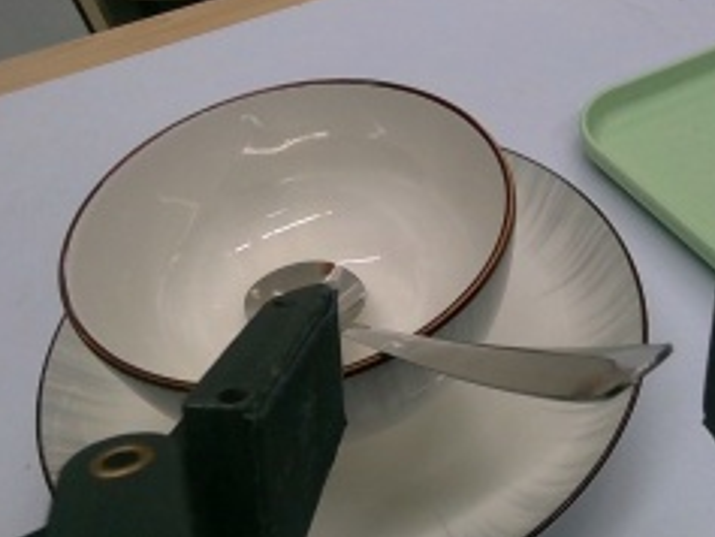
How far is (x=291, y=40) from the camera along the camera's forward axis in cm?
38.4

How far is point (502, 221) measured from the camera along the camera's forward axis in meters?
0.161

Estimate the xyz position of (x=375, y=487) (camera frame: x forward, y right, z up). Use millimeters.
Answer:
(187, 5, -63)

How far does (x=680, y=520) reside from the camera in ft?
0.543

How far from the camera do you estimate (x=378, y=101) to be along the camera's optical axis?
203mm

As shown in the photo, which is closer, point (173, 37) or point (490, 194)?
point (490, 194)

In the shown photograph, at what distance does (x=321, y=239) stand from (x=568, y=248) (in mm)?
82

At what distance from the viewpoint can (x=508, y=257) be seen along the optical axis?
15.3cm

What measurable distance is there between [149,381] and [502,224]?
0.086m

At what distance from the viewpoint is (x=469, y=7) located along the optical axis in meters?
0.382

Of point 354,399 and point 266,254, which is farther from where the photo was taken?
point 266,254

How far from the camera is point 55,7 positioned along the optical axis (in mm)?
1270

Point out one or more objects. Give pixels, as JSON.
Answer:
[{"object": "silver metal spoon", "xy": [484, 366]}]

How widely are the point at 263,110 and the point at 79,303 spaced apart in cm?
8.0

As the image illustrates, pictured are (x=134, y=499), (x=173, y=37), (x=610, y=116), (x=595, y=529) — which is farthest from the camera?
(x=173, y=37)

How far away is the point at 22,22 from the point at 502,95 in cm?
119.7

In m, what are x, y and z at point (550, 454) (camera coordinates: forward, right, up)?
(0.178, 0.055, -0.053)

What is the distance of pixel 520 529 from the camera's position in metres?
0.154
